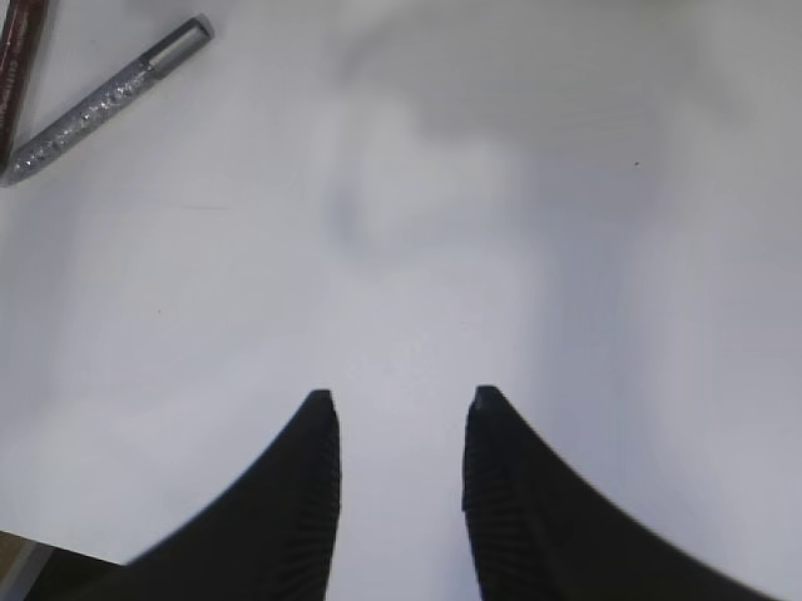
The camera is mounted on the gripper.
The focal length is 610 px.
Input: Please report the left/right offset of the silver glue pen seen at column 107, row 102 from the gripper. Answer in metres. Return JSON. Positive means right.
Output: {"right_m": -0.137}
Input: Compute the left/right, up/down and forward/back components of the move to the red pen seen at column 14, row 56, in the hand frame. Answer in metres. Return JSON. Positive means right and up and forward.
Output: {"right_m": -0.185, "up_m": 0.046, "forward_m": 0.229}
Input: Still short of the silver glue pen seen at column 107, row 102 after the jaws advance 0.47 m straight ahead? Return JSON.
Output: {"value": false}
